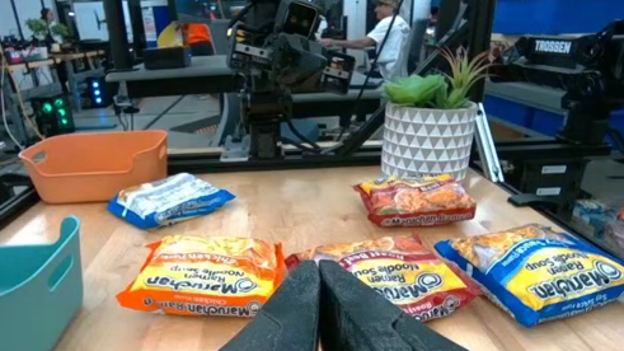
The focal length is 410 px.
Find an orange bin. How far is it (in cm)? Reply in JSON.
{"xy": [65, 154], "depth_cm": 70.0}
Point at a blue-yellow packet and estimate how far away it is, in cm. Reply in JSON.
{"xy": [548, 277], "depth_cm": 34.4}
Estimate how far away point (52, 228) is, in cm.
55.1
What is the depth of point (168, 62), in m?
1.104
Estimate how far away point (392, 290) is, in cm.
29.9
